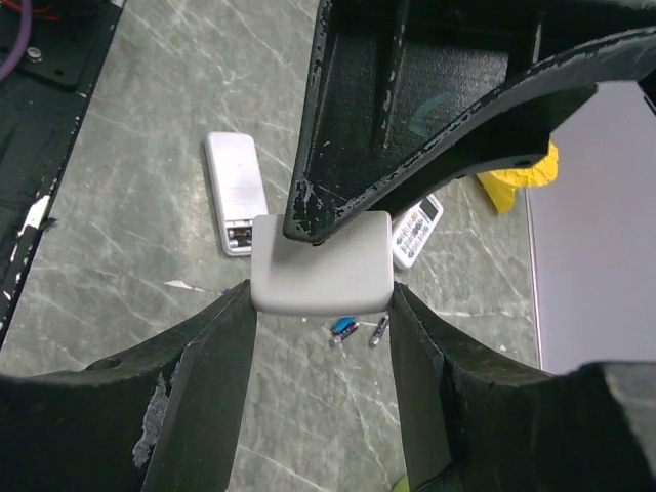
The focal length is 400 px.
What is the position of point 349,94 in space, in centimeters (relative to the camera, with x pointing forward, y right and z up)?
(12.2, 0.4, 4.5)

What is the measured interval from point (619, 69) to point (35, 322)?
39.2 centimetres

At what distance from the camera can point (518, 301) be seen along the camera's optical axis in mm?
683

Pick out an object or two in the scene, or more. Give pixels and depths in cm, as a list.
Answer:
- light-grey remote control [323, 257]: 13.7 cm
- tabletop [124, 257]: 36.2 cm

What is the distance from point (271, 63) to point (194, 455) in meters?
0.51

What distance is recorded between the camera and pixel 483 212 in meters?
0.69

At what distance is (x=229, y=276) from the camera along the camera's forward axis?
412 mm

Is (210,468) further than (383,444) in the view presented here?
No

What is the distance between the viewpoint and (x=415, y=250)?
21.32 inches

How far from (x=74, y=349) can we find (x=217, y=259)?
0.14 m

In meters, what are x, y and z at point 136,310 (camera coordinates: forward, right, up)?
(0.357, -0.177, -0.059)

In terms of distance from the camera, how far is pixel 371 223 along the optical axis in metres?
0.14

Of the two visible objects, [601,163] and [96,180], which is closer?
[96,180]

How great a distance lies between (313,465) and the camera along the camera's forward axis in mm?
411

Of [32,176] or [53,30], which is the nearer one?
[32,176]

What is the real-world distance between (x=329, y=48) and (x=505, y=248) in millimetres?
656

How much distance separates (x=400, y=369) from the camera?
120 mm

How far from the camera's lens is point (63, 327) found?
323 mm
